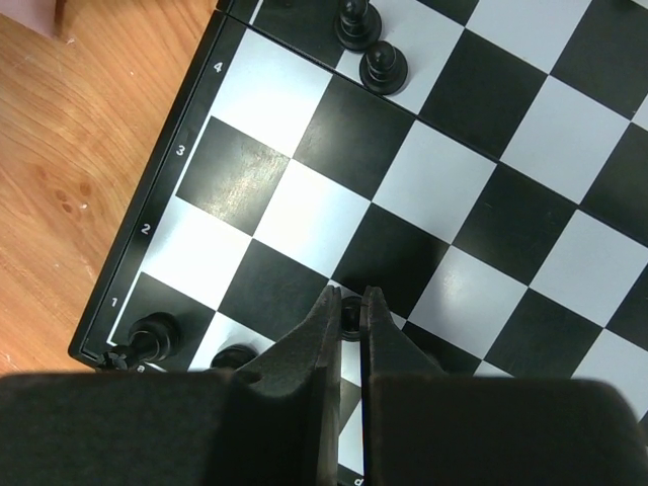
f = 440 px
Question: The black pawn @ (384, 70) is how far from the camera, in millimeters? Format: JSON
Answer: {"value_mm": 135}

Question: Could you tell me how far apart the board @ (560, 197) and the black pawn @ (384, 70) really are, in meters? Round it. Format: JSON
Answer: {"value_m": 0.07}

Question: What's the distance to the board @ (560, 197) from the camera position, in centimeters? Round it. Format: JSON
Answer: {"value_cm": 15}

